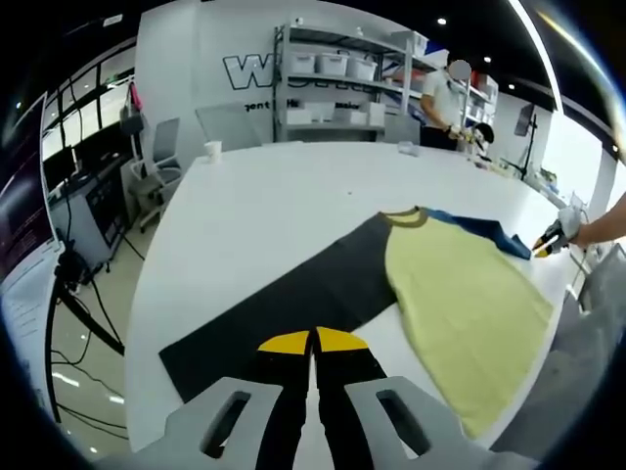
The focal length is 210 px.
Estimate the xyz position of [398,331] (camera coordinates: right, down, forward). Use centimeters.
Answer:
(10.3, 12.2, 22.9)

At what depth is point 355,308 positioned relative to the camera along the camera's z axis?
25.5 centimetres

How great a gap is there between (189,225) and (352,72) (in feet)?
7.366

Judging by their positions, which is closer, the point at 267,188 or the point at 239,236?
the point at 239,236

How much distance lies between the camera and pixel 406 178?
65.2 centimetres

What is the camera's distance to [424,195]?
553 mm

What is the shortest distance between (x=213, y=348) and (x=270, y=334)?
7.3 cm

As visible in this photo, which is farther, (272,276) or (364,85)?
(364,85)

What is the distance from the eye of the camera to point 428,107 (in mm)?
1212

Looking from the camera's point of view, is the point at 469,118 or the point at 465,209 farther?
the point at 469,118

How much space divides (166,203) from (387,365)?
2.342 meters

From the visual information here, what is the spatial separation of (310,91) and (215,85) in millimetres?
1178

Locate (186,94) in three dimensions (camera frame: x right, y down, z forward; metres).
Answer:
(-1.422, -1.524, 1.533)

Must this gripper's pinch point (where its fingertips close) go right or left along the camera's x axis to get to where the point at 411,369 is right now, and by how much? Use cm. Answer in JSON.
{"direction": "right", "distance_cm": 11.2}

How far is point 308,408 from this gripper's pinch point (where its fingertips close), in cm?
12.8

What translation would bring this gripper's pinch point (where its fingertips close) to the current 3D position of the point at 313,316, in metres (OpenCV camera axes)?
(-0.002, 0.051, 0.120)

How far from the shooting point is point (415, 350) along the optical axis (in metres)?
0.207

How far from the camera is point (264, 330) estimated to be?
0.224 meters

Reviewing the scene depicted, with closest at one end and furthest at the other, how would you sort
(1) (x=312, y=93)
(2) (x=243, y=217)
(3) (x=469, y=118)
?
1. (2) (x=243, y=217)
2. (1) (x=312, y=93)
3. (3) (x=469, y=118)

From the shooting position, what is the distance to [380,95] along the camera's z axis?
242.2 cm

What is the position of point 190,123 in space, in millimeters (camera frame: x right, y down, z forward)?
(-1461, -1276, 1815)

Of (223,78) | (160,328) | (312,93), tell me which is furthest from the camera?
(312,93)

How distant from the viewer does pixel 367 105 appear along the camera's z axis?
6.925 ft

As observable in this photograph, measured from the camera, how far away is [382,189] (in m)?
0.557

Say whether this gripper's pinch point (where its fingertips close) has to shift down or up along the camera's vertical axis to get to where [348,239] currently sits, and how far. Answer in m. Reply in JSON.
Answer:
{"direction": "up", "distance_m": 0.043}

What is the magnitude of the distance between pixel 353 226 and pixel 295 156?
0.501 m

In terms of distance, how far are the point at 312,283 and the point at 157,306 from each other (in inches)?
9.43
